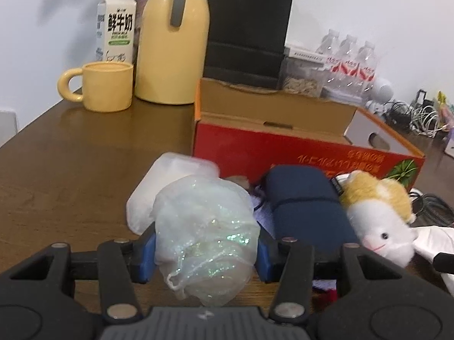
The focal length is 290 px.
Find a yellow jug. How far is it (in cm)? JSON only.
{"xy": [175, 17], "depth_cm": 45.9}
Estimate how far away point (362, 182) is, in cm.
25.6
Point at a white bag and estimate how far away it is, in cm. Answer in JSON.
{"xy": [207, 229], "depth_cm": 12.7}
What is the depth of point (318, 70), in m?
0.636
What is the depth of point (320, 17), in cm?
69.6
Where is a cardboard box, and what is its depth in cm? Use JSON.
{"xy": [249, 132], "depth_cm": 29.1}
